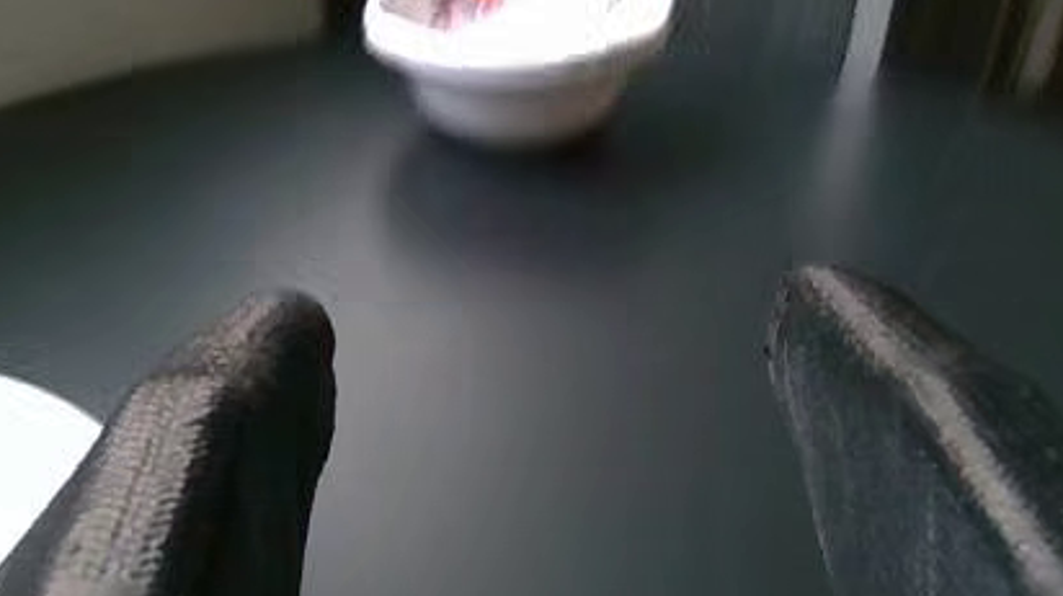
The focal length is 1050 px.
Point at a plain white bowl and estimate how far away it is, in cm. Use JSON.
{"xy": [527, 73], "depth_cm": 44.8}
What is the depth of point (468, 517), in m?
0.298
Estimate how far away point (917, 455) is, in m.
0.072
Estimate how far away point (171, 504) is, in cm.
6.4
